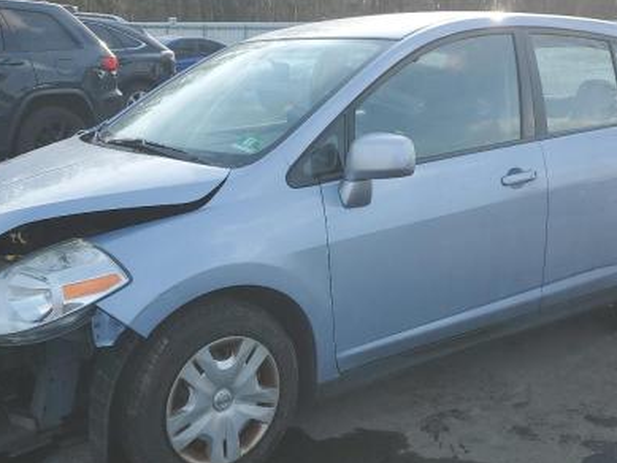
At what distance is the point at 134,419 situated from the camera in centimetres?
283

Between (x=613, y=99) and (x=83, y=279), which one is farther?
(x=613, y=99)

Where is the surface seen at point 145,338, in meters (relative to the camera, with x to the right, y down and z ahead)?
(-0.54, 0.36, 2.80)

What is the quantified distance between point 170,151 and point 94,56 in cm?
562

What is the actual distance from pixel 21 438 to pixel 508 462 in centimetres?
187

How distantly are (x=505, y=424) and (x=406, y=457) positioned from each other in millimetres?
553

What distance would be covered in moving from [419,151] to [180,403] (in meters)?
1.47

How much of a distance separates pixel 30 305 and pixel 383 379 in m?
1.66

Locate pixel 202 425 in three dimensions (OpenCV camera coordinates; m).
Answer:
(-0.38, 0.70, 3.01)

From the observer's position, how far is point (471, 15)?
406 cm

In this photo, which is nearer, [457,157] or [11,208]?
[11,208]

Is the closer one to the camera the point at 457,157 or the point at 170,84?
the point at 457,157

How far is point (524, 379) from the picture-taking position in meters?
4.16

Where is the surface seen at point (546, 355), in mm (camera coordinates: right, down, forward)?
(1250, 655, 4475)

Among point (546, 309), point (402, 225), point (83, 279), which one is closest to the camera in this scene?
point (83, 279)

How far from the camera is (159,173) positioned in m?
3.20

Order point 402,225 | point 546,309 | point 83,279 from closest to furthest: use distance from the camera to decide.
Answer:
point 83,279 < point 402,225 < point 546,309

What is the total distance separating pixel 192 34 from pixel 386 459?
966 inches

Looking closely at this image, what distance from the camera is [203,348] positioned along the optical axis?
2.95 meters

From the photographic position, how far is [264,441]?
320cm

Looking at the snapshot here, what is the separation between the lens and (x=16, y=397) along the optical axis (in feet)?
9.60

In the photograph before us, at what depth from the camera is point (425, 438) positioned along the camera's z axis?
3555 mm

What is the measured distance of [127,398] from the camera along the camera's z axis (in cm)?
283
